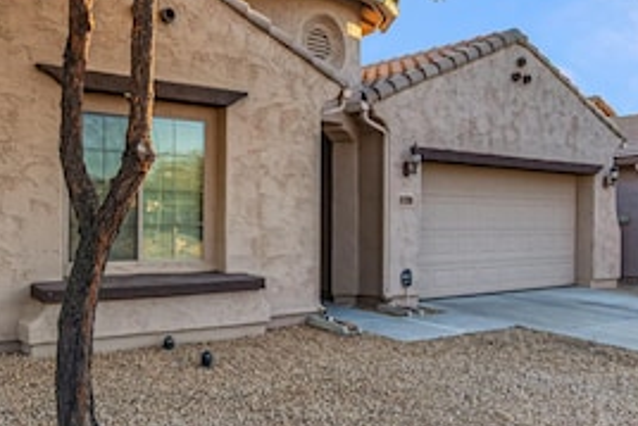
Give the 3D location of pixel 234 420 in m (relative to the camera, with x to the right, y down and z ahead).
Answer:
(-0.64, 1.55, 5.19)

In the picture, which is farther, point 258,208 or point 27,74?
point 258,208

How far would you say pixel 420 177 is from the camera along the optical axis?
11.1m

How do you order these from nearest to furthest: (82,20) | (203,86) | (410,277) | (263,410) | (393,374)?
1. (82,20)
2. (263,410)
3. (393,374)
4. (203,86)
5. (410,277)

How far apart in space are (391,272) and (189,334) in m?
3.67

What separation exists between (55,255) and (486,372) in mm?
4451

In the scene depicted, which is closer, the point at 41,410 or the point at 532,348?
the point at 41,410

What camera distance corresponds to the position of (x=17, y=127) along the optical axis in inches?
269

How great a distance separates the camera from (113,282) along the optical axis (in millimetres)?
7168

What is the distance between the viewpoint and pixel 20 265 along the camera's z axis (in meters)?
6.88

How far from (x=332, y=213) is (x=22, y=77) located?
18.0ft

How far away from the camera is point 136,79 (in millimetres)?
4241

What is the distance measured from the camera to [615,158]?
51.2 feet

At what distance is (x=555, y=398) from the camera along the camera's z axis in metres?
6.08

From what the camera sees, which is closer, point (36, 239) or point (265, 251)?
point (36, 239)

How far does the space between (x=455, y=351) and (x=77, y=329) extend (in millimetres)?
4802

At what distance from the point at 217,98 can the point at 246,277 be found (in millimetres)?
2044

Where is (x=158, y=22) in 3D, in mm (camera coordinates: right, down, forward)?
(-1757, -2050, 7694)

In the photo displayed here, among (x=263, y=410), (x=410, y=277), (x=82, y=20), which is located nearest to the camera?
(x=82, y=20)

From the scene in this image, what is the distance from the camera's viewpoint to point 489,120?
12.0 metres

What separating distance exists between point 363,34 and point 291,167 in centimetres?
707

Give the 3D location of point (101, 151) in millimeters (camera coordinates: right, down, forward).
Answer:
(-2319, -647, 7431)

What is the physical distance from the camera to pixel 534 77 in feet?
42.0
